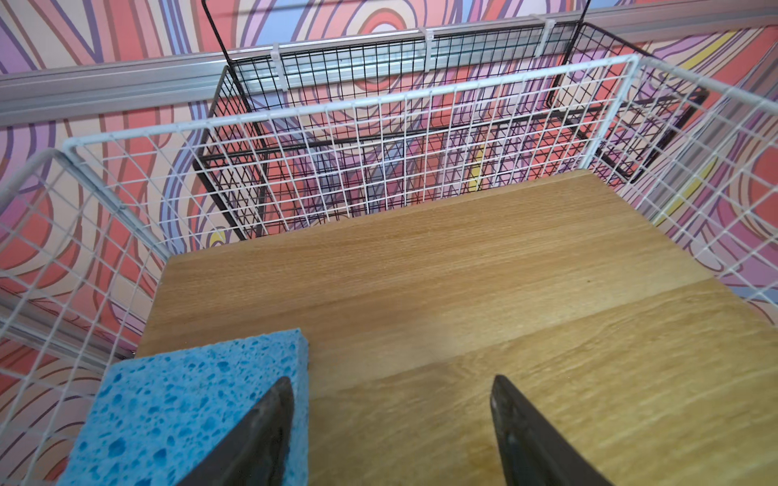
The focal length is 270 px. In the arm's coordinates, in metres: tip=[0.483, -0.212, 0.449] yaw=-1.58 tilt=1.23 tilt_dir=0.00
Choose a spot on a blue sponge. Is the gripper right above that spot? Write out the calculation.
Blue sponge: at (171, 402)
Spot straight below the gripper: (389, 412)
Error right in the picture ≈ -0.079 m
Error up in the picture ≈ 0.000 m
Picture right, in the arm's axes = (cos(yaw), sin(yaw)) = (cos(-1.58), sin(-1.58)) = (-0.009, -1.000)
Picture up, in the arm's axes = (-sin(yaw), cos(yaw)) = (1.000, -0.009)
Move = error right * picture right + error up * picture up = -0.079 * (-0.009, -1.000) + 0.000 * (1.000, -0.009) = (0.001, 0.079) m
Goal = tip + move = (0.483, -0.212) + (0.001, 0.079) = (0.484, -0.133) m
Distance to move = sqrt(0.001^2 + 0.079^2) = 0.079 m
Lined up (within 0.02 m)? 0.079 >= 0.02, so no
